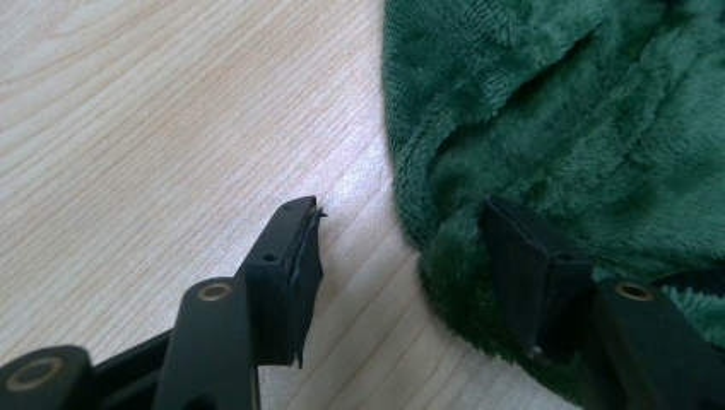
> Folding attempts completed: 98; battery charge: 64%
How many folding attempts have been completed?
A total of 98 folding attempts have been completed.
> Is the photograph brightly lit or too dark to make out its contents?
Brightly lit.
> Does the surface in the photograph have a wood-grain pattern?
Yes, it does.
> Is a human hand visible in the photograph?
No, none is visible.
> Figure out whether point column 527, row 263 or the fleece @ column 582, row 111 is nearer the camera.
point column 527, row 263
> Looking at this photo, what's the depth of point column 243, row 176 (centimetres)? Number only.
11.3
